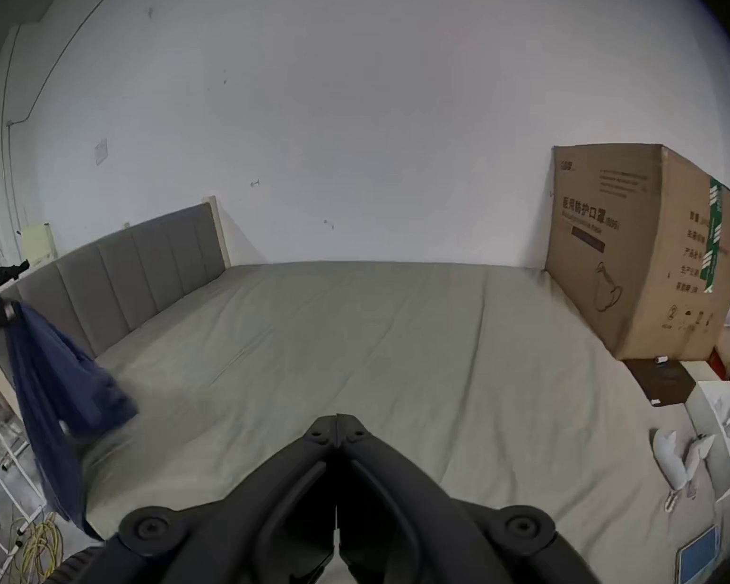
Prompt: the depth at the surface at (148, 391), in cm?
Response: 45

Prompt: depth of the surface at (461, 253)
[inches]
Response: 42

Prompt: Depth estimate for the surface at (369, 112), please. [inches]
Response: 35

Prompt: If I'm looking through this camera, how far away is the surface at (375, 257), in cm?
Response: 114

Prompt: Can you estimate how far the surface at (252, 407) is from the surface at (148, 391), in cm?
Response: 29

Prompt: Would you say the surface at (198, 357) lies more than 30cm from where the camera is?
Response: yes

